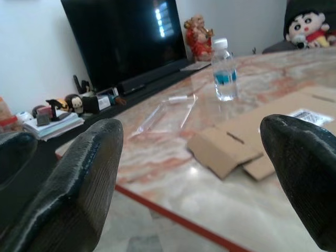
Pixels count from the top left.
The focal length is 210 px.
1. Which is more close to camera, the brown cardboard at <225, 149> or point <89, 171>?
point <89, 171>
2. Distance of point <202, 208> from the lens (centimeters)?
22.9
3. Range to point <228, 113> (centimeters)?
43.2
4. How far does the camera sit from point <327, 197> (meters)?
0.061
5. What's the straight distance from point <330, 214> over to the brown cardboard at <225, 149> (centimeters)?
23.4
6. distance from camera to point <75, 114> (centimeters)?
111.3
